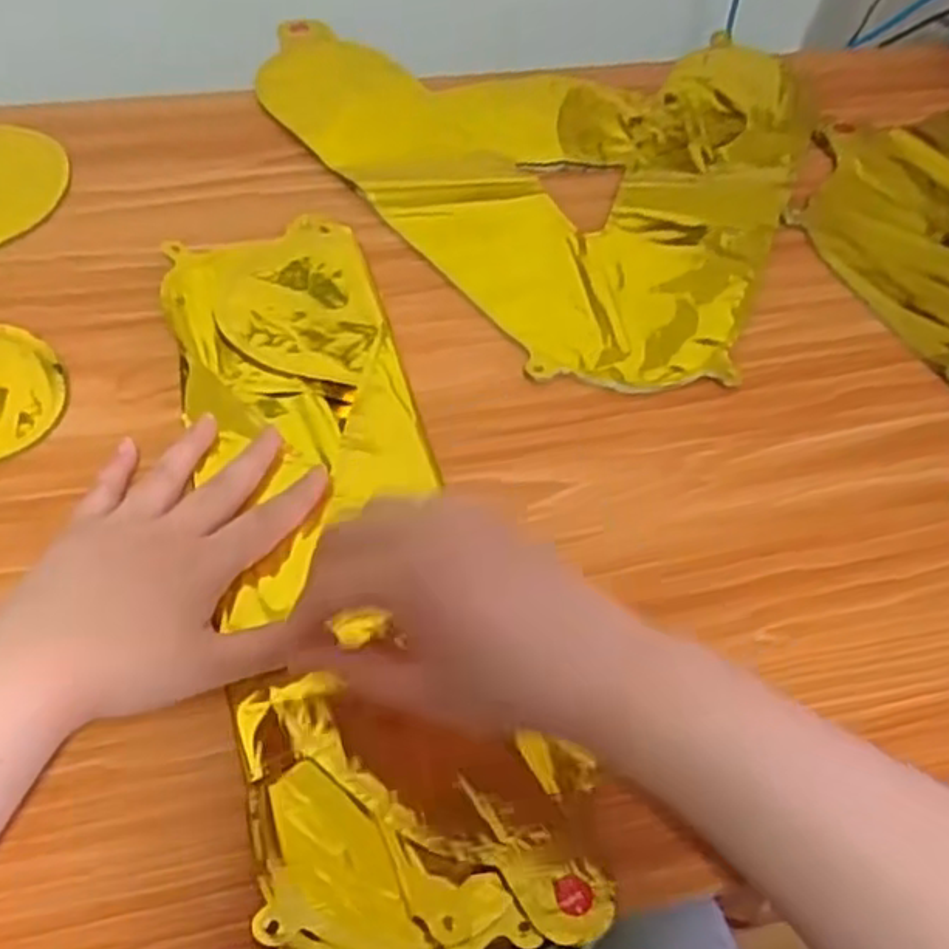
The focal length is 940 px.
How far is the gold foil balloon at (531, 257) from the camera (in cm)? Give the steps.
Opposite edges: (256, 99), (808, 130)
Real size ≈ 37.2 cm
Size in pixels = √((808 - 256)² + (130 - 99)²) = 553 px
Depth = focal length × real size / size in pixels = 940 × 37.2 / 553 = 63.2 cm
